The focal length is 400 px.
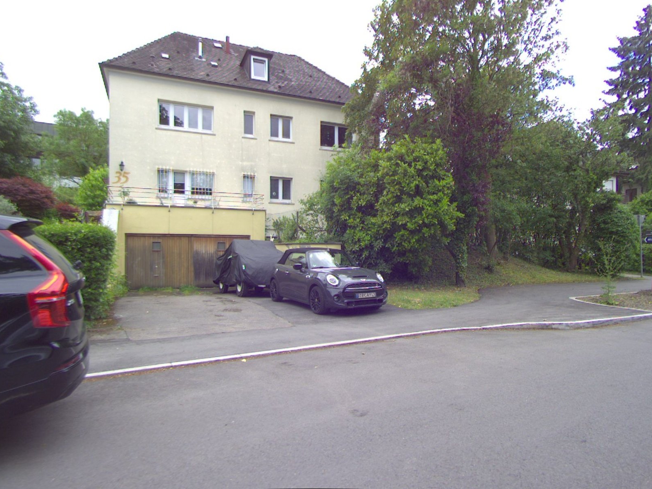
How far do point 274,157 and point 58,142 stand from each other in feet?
104

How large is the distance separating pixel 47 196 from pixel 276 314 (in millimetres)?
10598

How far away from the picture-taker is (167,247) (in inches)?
613

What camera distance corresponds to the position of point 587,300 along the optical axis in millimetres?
10636

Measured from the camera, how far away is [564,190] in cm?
2105

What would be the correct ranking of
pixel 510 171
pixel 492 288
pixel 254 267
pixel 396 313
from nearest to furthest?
pixel 396 313 < pixel 254 267 < pixel 492 288 < pixel 510 171

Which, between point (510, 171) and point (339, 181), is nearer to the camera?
point (339, 181)

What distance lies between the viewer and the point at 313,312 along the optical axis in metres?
8.65

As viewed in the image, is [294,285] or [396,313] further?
[294,285]

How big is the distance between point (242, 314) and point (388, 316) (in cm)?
298

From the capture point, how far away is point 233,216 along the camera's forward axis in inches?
651

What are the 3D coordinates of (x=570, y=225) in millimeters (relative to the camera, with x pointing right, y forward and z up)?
(11768, 19580, 862)

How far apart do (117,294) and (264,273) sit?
183 inches

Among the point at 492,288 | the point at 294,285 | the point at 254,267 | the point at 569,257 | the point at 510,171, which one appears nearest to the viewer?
the point at 294,285

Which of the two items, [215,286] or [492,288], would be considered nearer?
[492,288]

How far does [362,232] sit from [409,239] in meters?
1.44

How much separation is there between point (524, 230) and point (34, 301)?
19906 millimetres

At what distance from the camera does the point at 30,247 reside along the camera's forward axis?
9.52ft

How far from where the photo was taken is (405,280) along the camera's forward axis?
13279 millimetres

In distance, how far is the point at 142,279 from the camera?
49.8 ft

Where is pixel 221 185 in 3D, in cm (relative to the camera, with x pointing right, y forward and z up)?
(-483, 1850, 263)

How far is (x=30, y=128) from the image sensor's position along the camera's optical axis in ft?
46.3

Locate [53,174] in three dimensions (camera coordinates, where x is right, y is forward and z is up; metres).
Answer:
(-28.12, 40.91, 6.96)
